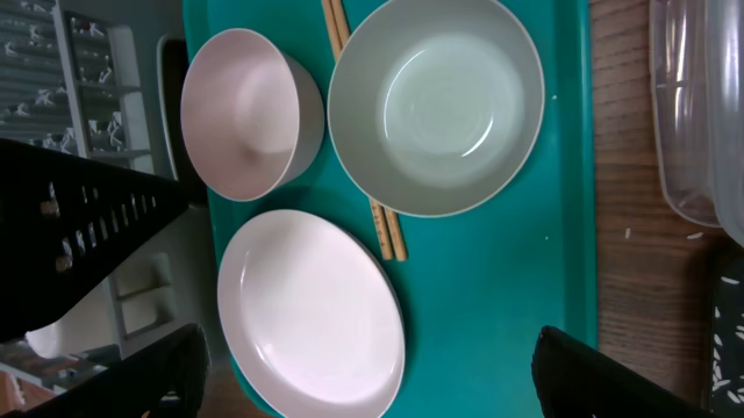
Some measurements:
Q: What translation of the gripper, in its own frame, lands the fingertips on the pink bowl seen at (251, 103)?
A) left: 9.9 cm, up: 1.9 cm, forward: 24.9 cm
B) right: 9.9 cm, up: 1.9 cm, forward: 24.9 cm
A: A
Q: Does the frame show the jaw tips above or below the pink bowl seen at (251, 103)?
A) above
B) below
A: B
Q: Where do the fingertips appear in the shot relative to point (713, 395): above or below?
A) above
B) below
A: A
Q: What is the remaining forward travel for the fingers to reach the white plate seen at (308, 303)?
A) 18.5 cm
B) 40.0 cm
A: A
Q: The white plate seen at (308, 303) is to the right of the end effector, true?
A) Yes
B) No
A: B
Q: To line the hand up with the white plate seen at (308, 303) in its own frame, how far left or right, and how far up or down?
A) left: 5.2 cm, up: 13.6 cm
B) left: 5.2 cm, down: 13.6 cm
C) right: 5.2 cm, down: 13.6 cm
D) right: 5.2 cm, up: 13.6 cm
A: B
